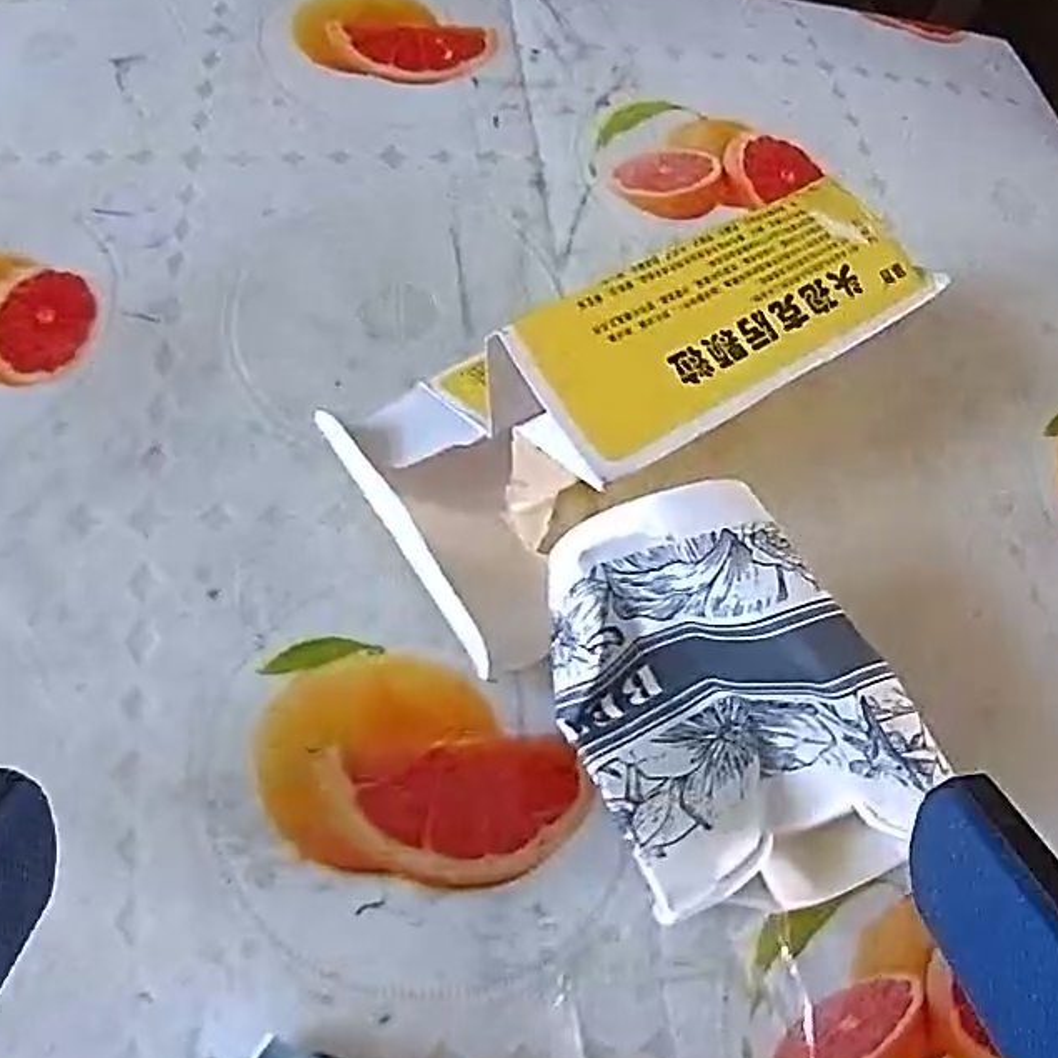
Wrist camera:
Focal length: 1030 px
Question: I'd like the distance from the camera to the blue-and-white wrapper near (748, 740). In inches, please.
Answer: Close to 7.9 in.

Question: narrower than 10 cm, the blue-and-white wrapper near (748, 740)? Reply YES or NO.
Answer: YES

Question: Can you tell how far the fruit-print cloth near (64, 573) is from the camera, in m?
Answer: Approximately 0.225 m.

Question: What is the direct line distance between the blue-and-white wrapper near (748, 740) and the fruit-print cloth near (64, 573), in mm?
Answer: approx 158 mm

